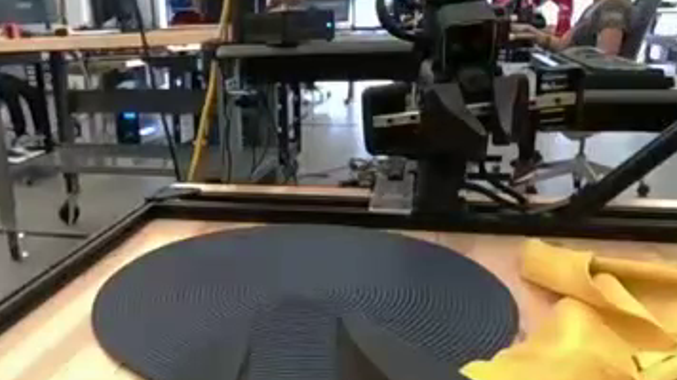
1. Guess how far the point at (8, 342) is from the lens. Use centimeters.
about 47.3 centimeters
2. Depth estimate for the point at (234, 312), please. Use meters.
about 0.540 meters
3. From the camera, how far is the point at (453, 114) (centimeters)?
about 54.5 centimeters
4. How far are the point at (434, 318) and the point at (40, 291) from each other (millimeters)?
about 367 millimeters
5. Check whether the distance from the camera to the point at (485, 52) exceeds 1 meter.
no
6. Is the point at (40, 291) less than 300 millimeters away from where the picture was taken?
no
